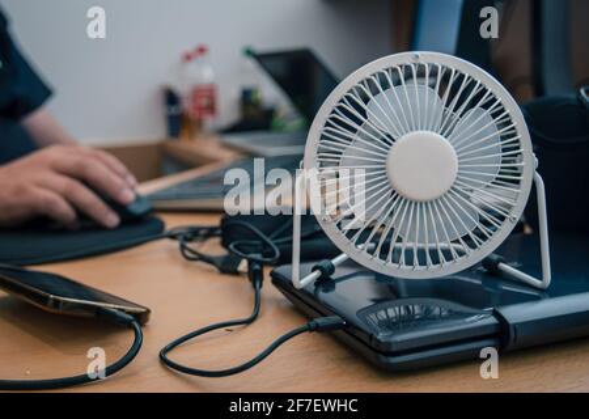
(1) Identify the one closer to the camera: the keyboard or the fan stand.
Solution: The fan stand
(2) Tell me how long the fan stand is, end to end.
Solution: ~175 mm
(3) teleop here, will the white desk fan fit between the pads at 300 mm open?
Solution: Yes
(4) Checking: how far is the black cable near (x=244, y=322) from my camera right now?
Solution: ~620 mm
